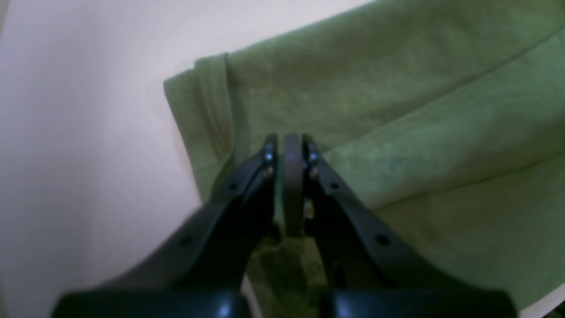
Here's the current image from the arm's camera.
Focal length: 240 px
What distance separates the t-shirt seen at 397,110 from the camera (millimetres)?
around 142 millimetres
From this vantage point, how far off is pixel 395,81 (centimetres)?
around 14.7 centimetres
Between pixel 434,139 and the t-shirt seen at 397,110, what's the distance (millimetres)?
around 26 millimetres
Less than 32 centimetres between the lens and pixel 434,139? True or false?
true
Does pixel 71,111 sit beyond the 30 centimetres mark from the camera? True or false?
false
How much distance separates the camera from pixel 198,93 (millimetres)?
around 142 millimetres
